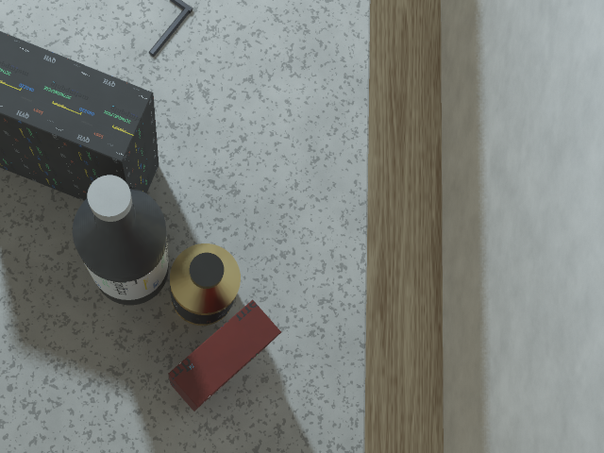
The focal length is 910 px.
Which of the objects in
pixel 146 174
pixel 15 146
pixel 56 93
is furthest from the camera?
pixel 146 174

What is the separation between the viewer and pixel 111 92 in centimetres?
74.6

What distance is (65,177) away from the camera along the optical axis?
0.868 m

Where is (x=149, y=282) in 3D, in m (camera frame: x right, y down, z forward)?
(-0.138, 0.051, 0.830)

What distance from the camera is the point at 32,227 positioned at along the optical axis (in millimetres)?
929

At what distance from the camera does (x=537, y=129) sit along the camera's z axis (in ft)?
4.103

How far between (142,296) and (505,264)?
2.126ft

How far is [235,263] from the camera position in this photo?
0.838 meters

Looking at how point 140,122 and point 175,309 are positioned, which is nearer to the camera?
point 140,122

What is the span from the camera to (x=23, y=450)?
0.882 metres

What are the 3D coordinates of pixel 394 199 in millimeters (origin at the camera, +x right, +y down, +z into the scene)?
(173, -50, 1697)

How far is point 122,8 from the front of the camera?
39.04 inches

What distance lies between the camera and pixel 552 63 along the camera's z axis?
121.0 cm

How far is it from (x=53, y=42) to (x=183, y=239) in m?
0.254

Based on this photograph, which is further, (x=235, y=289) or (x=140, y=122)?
(x=235, y=289)

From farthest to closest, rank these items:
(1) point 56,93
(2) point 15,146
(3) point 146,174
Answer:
(3) point 146,174 → (2) point 15,146 → (1) point 56,93

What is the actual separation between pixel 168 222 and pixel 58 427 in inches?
9.06

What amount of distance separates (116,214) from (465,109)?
105.6cm

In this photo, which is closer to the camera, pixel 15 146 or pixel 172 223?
pixel 15 146

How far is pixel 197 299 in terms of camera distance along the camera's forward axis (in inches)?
32.08

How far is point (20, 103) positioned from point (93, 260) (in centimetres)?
14.0

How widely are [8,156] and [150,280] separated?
0.619 ft

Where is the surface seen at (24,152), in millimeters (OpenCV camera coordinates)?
(-253, -67, 830)
